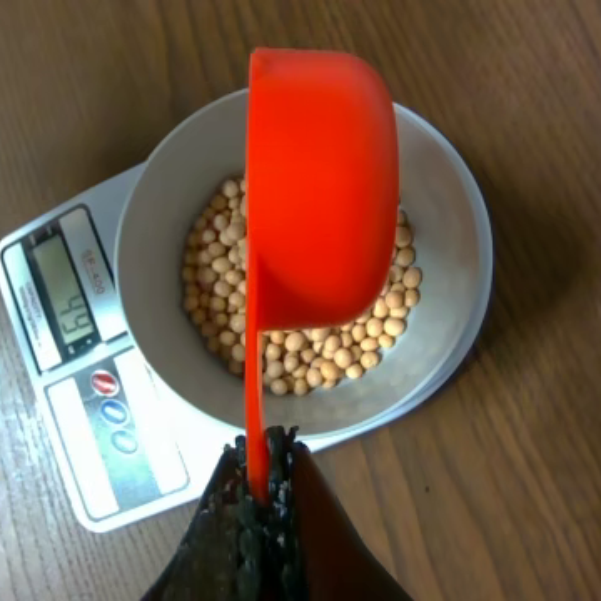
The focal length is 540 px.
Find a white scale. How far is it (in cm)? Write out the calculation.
Location: (134, 443)
Edge pixels: (59, 207), (170, 506)
Size in pixels = sqrt((170 - 59)^2 + (506 - 207)^2) = 319 px
True size: about 15.0 cm
Distance = focal length * true size / size in pixels = 540 * 15.0 / 319 = 25.4 cm
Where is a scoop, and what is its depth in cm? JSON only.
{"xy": [324, 164], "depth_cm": 9.7}
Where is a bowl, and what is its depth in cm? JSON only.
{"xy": [197, 157], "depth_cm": 20.1}
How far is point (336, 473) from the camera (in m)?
0.25
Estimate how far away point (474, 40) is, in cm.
25.9
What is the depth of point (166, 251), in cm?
21.0
